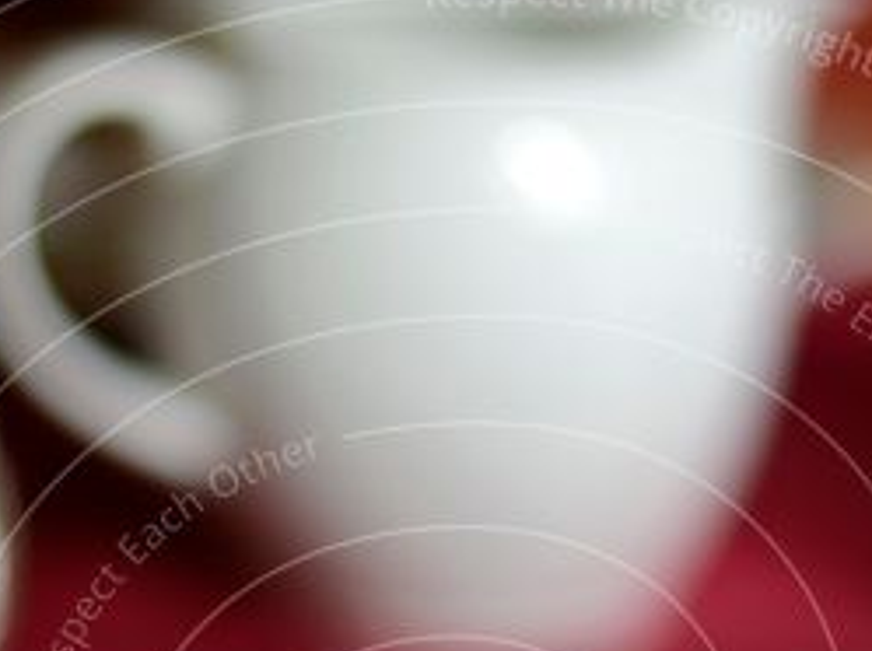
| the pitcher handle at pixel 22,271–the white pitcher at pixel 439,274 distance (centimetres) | 6.6 |
